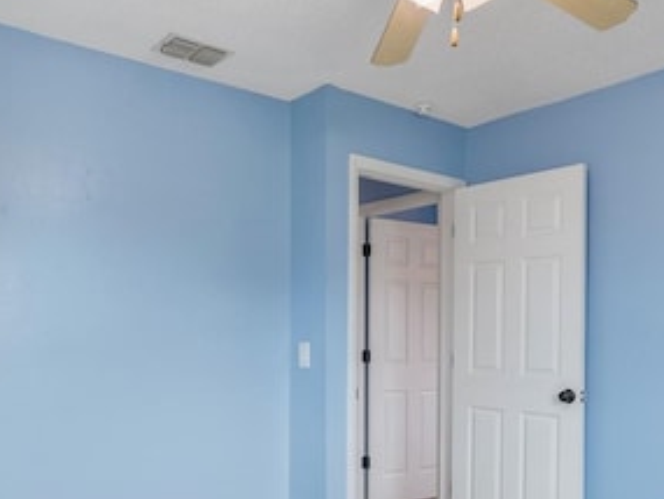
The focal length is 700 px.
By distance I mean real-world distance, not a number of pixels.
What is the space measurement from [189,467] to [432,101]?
2242mm

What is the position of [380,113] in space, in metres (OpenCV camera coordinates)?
(0.25, -0.69, 3.83)

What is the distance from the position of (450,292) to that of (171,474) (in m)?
1.91

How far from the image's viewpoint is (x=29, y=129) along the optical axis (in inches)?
114

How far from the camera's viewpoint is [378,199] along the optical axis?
5.30m

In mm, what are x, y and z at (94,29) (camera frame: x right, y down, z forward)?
(-959, -863, 2921)

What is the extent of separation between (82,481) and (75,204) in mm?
1181

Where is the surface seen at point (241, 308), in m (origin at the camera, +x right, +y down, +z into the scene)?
(-0.46, 0.31, 3.49)

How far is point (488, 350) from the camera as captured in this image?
3.84 m

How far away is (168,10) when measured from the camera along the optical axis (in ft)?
9.09

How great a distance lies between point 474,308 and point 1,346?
2.43 m

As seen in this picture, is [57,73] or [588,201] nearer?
[57,73]

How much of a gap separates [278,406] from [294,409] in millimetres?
86

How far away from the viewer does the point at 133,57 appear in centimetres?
321

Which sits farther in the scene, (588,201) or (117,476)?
(588,201)

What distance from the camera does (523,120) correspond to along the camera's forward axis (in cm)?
400

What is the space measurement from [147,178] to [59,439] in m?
1.22

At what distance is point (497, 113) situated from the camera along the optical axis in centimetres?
402

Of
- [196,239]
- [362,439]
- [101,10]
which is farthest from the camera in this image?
[362,439]

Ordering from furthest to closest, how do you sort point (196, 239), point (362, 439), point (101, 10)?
point (362, 439)
point (196, 239)
point (101, 10)

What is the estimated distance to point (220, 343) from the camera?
339 centimetres

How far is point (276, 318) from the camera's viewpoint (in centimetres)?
362
